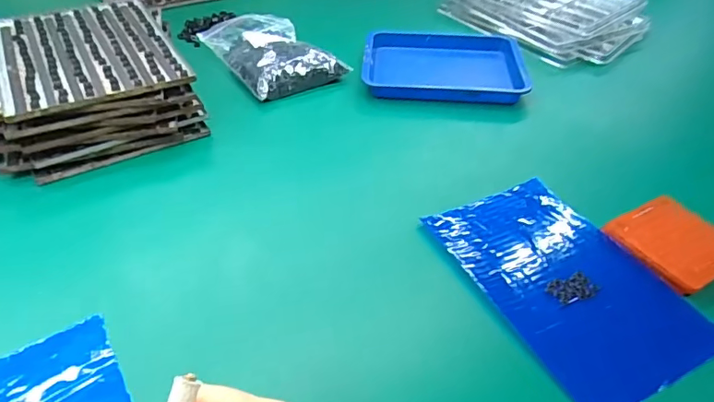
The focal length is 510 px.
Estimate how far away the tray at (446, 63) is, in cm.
70.4
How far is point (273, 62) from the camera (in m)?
0.697
